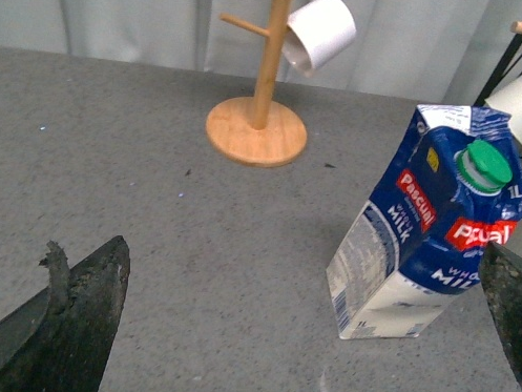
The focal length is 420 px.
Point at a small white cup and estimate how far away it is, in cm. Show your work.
Pixel: (321, 27)
Opposite edges: (286, 56), (347, 8)
Size in pixels = √((347 - 286)² + (56 - 8)²) = 78 px
Actual size ≈ 9.0 cm
Depth = focal length · actual size / size in pixels = 420 · 9.0 / 78 = 48.5 cm
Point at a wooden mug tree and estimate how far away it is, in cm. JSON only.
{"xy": [254, 130], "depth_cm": 52.4}
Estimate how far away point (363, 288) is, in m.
0.329
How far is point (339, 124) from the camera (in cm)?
58.7
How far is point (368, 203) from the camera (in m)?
0.327
